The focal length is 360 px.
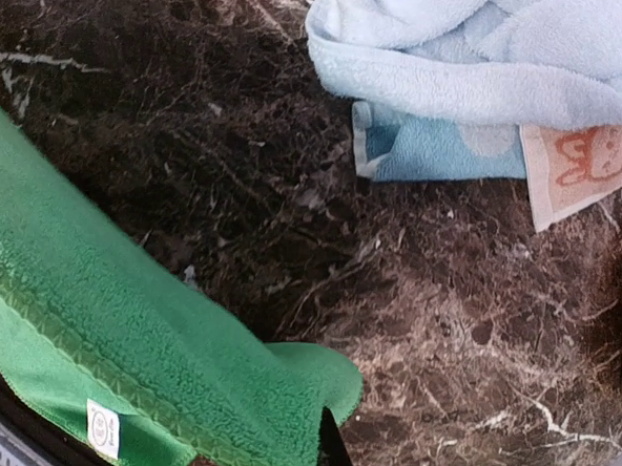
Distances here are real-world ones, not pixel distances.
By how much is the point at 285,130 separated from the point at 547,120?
134mm

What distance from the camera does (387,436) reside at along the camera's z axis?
210 millimetres

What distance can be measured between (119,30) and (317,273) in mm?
182

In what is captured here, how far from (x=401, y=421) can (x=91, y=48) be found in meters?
0.303

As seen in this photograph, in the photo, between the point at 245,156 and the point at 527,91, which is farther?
the point at 245,156

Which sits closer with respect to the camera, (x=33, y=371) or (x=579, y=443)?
(x=33, y=371)

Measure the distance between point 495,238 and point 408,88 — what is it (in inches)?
4.05

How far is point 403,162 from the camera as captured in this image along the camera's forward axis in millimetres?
165

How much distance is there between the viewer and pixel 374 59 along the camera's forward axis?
14.9 cm

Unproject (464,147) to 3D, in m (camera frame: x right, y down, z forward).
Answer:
(0.078, -0.043, 0.167)

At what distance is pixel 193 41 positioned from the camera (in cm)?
17.0

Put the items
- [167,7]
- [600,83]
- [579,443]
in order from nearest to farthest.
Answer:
1. [600,83]
2. [167,7]
3. [579,443]

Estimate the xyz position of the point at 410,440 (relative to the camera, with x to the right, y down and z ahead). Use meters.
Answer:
(0.069, 0.141, 0.211)

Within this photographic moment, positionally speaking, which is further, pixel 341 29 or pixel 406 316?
pixel 406 316

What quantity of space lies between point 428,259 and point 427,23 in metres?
0.124

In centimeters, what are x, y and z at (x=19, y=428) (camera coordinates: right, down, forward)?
(-24.5, 16.4, 20.1)

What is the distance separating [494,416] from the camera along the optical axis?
0.212 meters

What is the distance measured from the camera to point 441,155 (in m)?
0.166

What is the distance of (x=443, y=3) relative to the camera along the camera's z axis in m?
0.140

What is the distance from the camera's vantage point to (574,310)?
0.667 ft

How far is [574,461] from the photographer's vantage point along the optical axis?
230mm

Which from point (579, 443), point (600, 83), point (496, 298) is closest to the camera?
point (600, 83)

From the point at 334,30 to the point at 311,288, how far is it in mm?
134
